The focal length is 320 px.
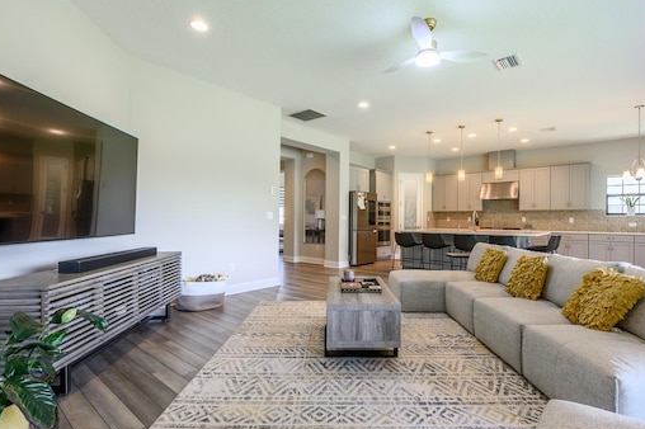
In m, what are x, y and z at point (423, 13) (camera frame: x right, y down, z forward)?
(0.89, -1.75, 2.76)

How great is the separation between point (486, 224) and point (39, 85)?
29.6ft

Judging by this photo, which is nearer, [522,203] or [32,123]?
[32,123]

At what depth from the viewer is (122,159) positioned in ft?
10.9

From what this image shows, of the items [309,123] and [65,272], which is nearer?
[65,272]

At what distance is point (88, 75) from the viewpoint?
313cm

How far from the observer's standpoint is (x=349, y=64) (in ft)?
12.3

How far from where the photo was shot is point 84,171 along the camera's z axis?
2.76 metres

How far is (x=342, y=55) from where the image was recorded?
356 cm

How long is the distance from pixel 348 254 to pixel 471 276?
406 cm

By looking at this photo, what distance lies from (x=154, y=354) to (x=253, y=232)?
8.30 ft

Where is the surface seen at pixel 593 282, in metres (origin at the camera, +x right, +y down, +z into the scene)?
(1.96, 0.49, 2.22)

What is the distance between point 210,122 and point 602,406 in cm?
474

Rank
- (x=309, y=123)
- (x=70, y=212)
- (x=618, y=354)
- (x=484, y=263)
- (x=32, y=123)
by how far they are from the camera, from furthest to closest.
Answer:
(x=309, y=123)
(x=484, y=263)
(x=70, y=212)
(x=32, y=123)
(x=618, y=354)

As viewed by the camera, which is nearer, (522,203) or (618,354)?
(618,354)

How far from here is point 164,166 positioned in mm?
4064

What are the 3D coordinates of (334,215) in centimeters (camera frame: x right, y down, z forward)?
(31, 2, 744)

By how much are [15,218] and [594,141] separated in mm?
9519

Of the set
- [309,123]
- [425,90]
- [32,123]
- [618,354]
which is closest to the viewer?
[618,354]

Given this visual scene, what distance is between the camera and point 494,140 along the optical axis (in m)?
7.10

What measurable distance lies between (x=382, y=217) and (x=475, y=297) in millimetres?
5654

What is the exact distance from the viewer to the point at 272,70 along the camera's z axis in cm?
398

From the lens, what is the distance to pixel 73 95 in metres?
2.93
